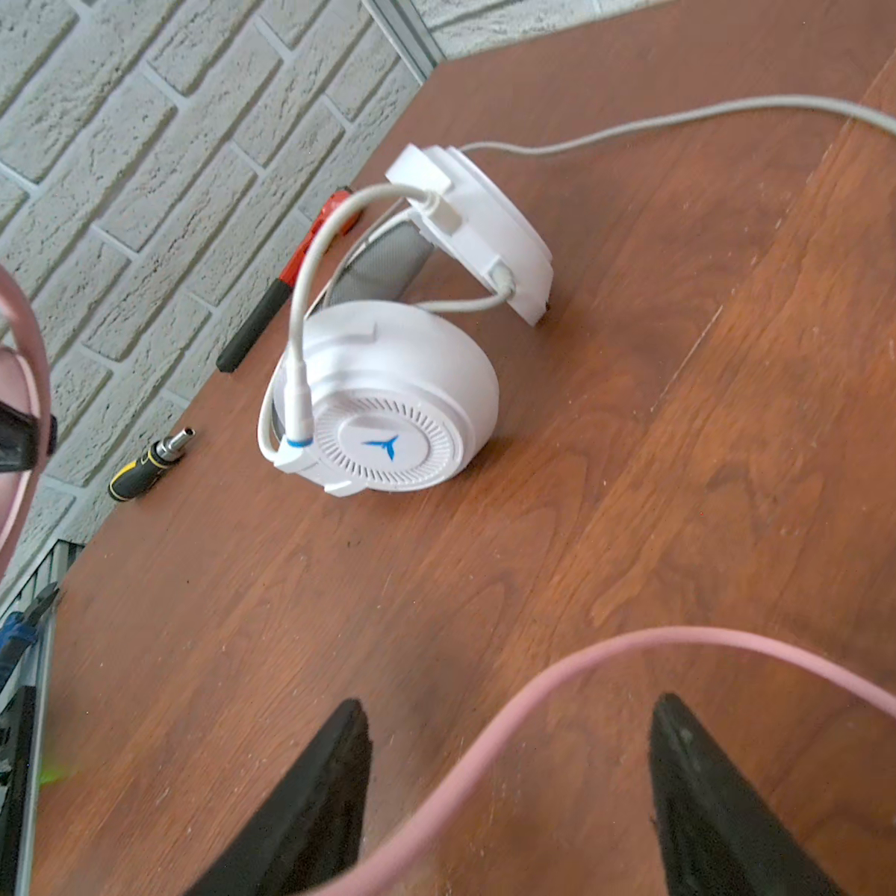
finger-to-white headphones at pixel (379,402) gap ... 13.4 cm
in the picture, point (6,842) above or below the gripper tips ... below
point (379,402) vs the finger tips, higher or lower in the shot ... higher
